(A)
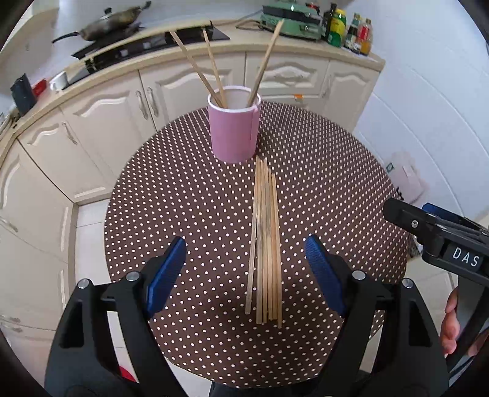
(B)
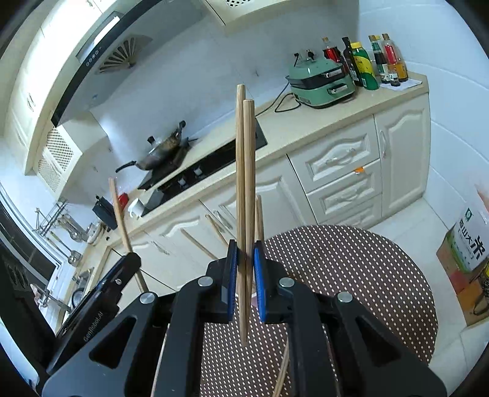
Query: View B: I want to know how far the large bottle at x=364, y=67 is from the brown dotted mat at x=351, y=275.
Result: around 83.1 cm
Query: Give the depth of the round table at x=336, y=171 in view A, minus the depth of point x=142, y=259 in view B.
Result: -73.6 cm
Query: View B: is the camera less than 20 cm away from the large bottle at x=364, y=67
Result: nope
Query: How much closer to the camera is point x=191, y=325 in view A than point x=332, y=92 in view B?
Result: 42.5 cm
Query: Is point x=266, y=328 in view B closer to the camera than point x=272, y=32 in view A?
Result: yep
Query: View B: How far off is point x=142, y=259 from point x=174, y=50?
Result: around 133.6 cm
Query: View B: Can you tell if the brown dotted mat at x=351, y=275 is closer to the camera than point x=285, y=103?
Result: yep
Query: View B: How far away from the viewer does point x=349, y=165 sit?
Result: around 70.2 cm
